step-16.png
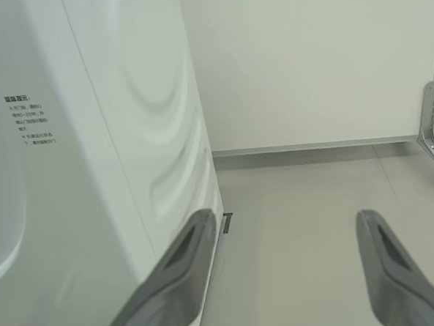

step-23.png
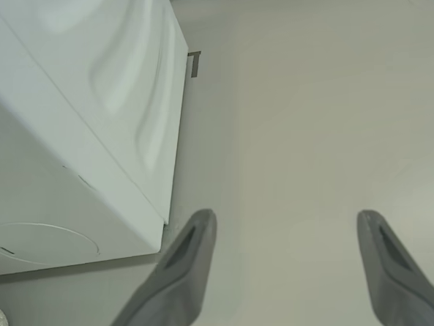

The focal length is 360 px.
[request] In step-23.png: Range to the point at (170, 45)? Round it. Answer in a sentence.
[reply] The depth is 27 inches.
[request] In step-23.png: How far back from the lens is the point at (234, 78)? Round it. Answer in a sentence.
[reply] I'd estimate 29 inches.
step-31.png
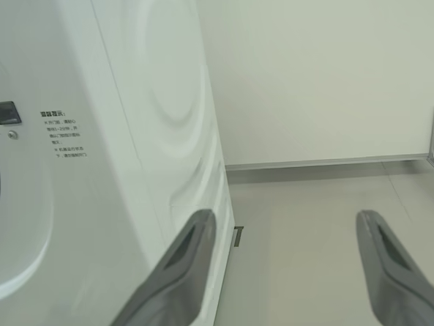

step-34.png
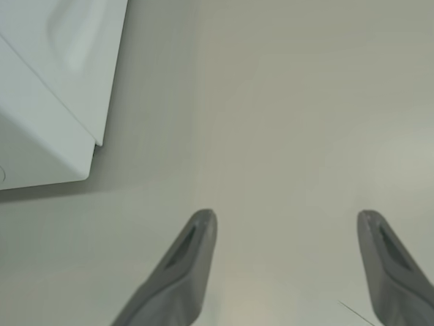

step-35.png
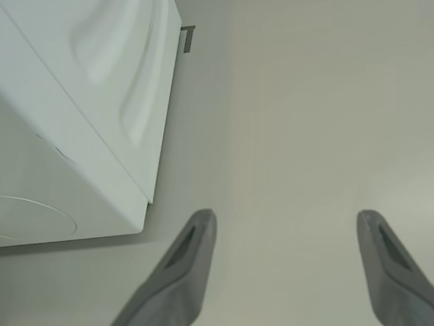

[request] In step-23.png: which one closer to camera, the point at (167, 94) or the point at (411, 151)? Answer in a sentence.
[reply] The point at (411, 151) is closest.
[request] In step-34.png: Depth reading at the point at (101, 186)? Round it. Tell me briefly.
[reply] Estimated at 17 inches.
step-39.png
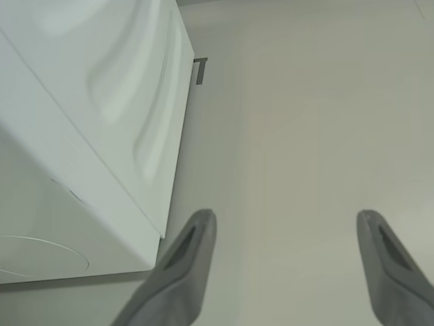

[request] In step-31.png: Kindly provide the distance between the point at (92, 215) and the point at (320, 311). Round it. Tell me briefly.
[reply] roughly 19 inches
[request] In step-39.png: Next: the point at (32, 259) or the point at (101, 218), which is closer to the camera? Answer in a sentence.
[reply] The point at (101, 218) sits closer.
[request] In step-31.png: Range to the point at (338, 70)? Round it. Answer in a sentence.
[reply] The camera is 39 inches from the point at (338, 70).
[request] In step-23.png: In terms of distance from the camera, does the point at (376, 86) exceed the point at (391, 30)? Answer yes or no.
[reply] no
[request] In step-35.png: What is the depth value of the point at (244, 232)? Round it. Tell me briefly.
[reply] Depth: 18 inches.
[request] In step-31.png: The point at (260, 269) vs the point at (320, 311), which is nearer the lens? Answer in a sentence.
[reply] That's the point at (320, 311).
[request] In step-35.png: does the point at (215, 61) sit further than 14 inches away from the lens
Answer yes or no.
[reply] yes
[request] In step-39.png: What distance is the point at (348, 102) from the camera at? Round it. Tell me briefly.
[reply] Depth: 24 inches.
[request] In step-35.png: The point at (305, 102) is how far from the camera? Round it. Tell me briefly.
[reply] Around 23 inches.
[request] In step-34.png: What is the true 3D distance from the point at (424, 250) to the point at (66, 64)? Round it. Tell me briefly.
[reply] About 15 inches, straight-line.
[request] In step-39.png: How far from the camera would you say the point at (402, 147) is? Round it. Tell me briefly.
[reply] 20 inches, roughly.
